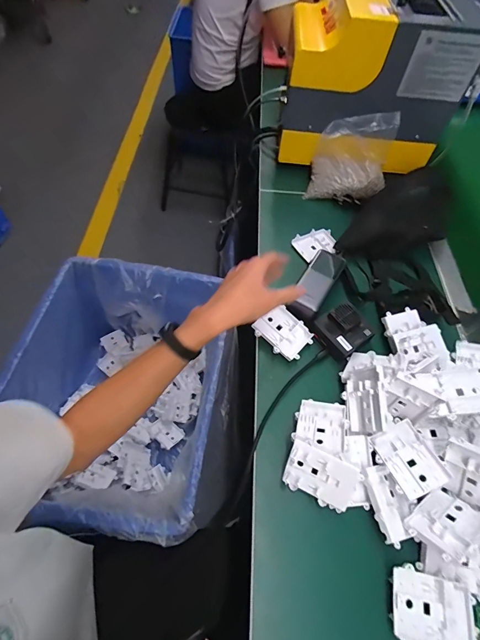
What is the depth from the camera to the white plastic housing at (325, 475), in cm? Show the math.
Edges: (286, 463), (369, 505)
True span across the line of sight ~ 11.3 cm
Apparent span = sqrt((369 - 286)**2 + (505 - 463)**2) = 93 px
Focal length ~ 340 px
Distance from the camera = focal length * true span / apparent span = 340 * 11.3 / 93 = 41.3 cm
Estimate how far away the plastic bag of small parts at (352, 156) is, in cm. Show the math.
Edges: (304, 198), (400, 113)
True span across the line of sight ~ 26.8 cm
Apparent span = sqrt((400 - 304)**2 + (198 - 113)**2) = 128 px
Distance from the camera = focal length * true span / apparent span = 340 * 26.8 / 128 = 71.2 cm
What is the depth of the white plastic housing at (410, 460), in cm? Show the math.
Edges: (389, 427), (432, 491)
True span across the line of sight ~ 9.9 cm
Apparent span = sqrt((432 - 389)**2 + (491 - 427)**2) = 77 px
Distance from the camera = focal length * true span / apparent span = 340 * 9.9 / 77 = 43.7 cm
